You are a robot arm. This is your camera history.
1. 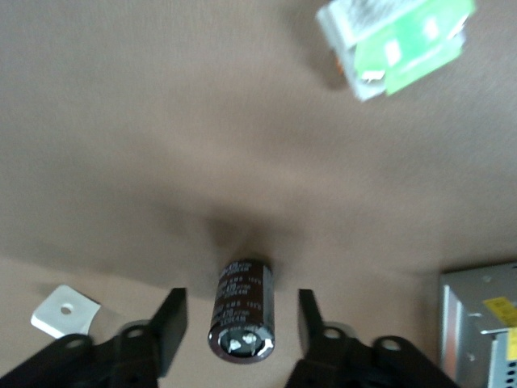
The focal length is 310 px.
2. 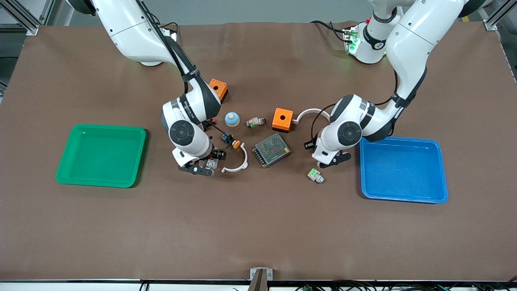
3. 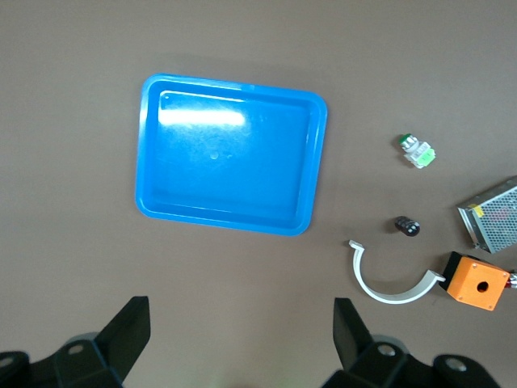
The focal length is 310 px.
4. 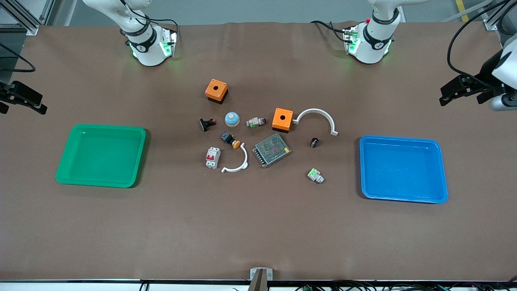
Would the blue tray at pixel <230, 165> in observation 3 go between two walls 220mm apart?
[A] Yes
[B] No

B

